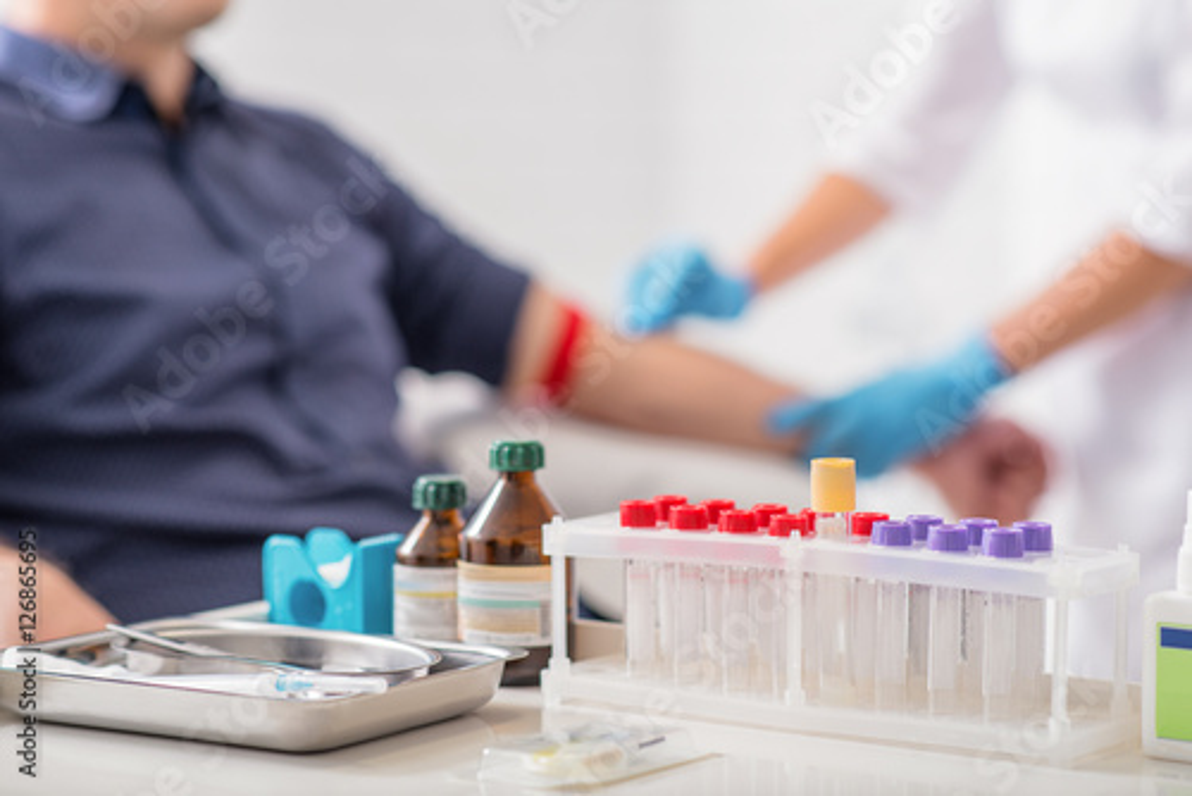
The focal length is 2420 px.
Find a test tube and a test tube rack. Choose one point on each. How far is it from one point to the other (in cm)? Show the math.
Test tube: at (833, 585), depth ≈ 98.0 cm
Test tube rack: at (790, 644), depth ≈ 98.5 cm
Difference across the image ≈ 3.0 cm
Depth difference = 98.5 − 98.0 = 0.5 cm
Total distance = √(difference across the image² + depth difference²) = √(3.0² + 0.5²) = 3.0 cm
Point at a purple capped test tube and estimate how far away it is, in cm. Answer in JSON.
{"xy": [1000, 630], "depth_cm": 95.5}
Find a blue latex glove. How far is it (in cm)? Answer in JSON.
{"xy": [897, 411], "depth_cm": 202.1}
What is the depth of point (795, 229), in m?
2.11
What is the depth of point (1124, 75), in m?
1.69
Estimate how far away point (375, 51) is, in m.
1.99
